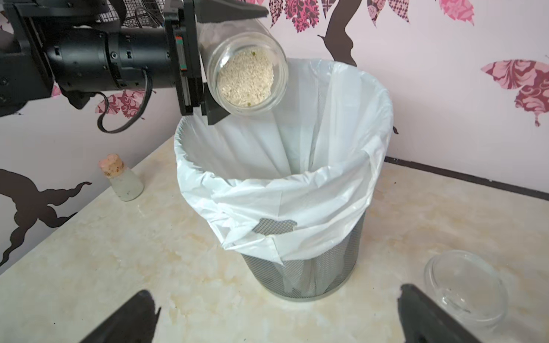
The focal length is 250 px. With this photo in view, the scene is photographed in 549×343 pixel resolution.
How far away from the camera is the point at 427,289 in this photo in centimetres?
36.5

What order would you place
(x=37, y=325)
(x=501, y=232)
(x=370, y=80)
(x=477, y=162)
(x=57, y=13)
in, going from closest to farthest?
1. (x=57, y=13)
2. (x=370, y=80)
3. (x=501, y=232)
4. (x=37, y=325)
5. (x=477, y=162)

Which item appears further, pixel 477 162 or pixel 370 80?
pixel 477 162

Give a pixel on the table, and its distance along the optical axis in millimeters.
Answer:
[121,255], 555 millimeters

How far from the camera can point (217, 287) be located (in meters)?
0.467

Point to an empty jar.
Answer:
(466, 287)

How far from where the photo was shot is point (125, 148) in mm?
795

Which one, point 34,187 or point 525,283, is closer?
point 525,283

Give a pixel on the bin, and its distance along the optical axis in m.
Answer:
(315,274), 0.358 m

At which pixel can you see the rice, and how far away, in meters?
(245, 79), 0.248 meters

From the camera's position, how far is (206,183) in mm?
233

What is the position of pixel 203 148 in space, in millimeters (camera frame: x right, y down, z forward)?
(-94, -29, 333)

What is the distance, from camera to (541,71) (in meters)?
0.417

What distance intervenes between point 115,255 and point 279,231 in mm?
478

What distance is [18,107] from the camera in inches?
8.31

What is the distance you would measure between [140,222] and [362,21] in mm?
657

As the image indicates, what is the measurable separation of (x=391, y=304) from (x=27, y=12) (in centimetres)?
52.3

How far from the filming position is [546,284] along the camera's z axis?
1.241ft

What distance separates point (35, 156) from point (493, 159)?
1.067 m

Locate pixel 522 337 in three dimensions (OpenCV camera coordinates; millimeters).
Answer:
(334, 208, 344)

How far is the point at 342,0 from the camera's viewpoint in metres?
0.499
